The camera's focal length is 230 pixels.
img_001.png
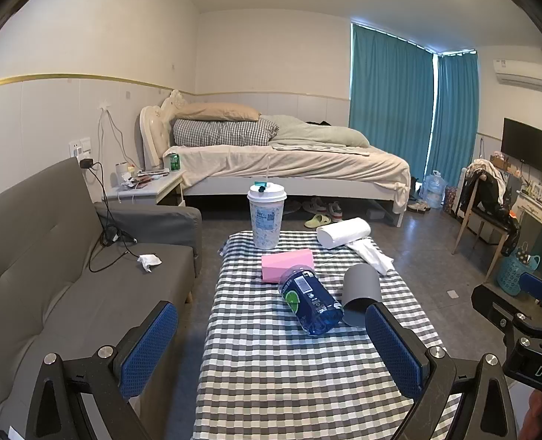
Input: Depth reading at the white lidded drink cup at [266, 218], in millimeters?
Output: 511 mm
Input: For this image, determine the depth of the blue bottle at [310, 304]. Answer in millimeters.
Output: 311 mm
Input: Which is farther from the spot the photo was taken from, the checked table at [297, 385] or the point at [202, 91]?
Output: the point at [202, 91]
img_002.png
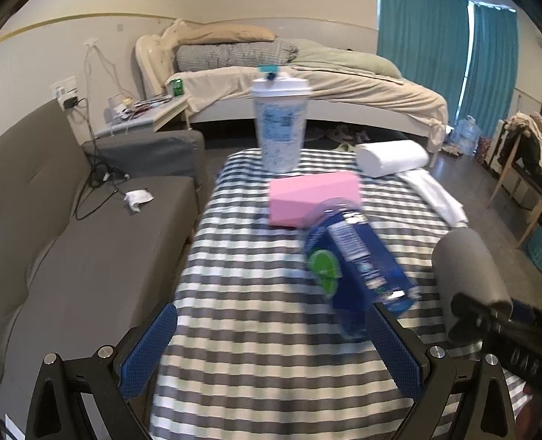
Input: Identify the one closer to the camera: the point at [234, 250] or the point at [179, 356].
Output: the point at [179, 356]
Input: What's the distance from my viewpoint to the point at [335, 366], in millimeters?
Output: 150 mm
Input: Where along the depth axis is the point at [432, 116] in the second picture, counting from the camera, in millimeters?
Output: 1225 mm
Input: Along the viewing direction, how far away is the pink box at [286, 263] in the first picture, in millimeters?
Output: 416 mm
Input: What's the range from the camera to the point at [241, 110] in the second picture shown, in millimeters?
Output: 1366 mm
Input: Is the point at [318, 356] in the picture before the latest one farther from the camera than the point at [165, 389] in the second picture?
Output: yes
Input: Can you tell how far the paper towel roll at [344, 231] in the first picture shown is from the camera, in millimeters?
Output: 564 mm
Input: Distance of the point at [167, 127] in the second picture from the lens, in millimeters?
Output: 1136 mm
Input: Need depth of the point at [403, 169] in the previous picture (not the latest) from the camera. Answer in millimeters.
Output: 1633 mm
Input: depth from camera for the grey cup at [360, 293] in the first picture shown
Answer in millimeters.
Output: 325 mm
